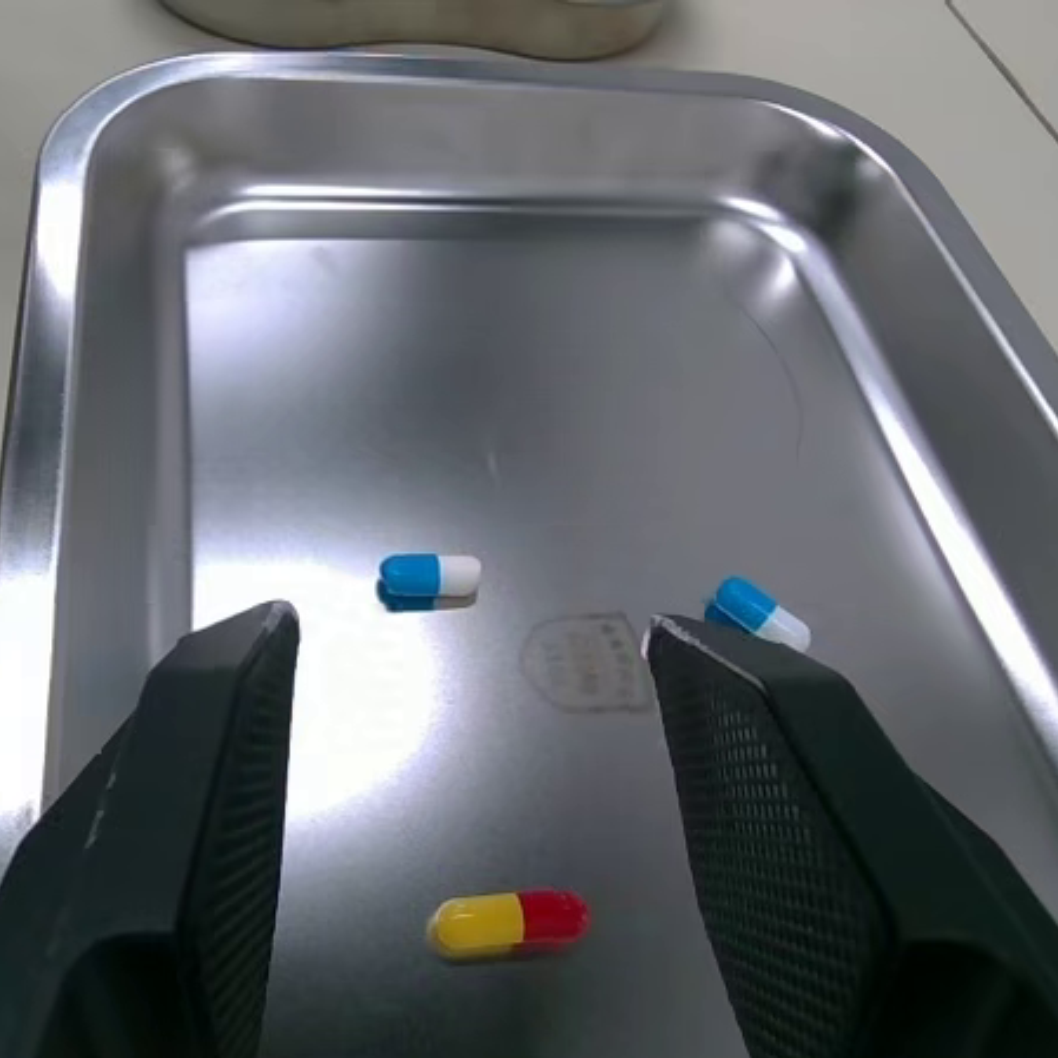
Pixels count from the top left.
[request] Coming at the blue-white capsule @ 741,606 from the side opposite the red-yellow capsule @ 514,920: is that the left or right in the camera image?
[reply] Right.
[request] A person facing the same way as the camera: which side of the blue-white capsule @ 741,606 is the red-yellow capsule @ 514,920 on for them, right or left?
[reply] Left.
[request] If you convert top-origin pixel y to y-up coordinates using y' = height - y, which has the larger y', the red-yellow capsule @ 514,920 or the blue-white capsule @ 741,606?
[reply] The blue-white capsule.
